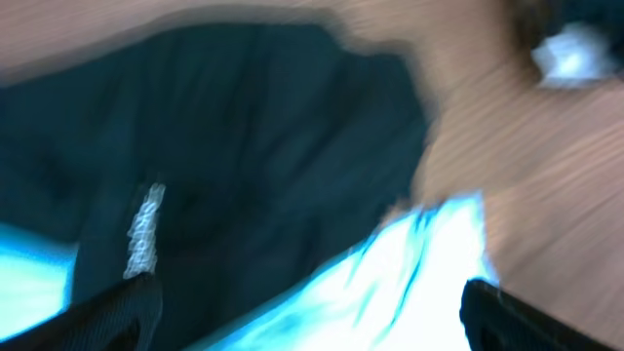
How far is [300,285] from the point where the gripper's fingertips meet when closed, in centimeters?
17.6

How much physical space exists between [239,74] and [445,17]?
0.211 meters

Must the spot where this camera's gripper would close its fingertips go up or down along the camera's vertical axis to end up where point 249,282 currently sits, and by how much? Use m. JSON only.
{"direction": "down", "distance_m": 0.046}

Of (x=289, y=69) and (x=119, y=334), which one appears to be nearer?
(x=119, y=334)

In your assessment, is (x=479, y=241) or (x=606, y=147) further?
(x=606, y=147)

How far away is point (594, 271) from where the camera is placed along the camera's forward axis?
13.54 inches

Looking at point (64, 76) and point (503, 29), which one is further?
point (503, 29)

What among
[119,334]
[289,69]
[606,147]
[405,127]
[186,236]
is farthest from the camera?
[606,147]

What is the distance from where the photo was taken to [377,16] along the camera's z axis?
0.294m

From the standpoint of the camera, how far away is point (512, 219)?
1.054ft

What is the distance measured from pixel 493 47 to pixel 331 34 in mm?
175

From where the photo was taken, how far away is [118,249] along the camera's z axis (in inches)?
7.89

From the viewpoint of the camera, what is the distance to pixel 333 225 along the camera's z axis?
10.36 inches

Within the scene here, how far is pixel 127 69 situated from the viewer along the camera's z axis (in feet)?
0.789

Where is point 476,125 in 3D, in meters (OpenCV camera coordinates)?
(0.163, -0.051, 0.315)

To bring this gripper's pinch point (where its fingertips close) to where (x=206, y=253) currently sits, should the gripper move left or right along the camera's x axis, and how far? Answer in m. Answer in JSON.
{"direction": "left", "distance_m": 0.074}

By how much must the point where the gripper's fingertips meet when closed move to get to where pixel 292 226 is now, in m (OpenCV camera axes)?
(-0.016, 0.005, 0.152)

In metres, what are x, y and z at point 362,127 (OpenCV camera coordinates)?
(0.044, -0.044, 0.284)

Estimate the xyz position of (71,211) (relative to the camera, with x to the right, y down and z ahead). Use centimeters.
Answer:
(-16.6, 2.4, 21.5)

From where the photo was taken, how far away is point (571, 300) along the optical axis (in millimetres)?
335

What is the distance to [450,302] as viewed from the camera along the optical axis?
0.300 metres

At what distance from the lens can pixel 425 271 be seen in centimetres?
29.5

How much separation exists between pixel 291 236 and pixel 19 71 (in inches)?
9.03

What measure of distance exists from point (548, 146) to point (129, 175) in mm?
399

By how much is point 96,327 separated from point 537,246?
0.385 m

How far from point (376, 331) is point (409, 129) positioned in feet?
0.609

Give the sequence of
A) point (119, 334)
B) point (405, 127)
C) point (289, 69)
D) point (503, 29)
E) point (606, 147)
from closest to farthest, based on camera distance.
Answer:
point (119, 334) → point (289, 69) → point (405, 127) → point (503, 29) → point (606, 147)
